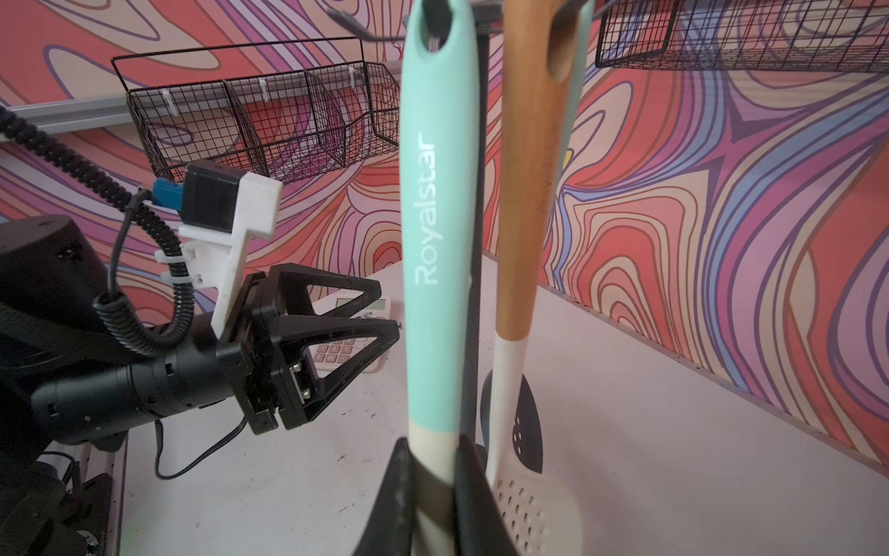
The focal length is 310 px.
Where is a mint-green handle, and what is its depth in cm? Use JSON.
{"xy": [440, 76], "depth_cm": 6.0}
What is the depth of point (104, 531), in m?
0.348
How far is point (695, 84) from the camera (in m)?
0.399
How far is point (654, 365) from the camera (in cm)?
48.4
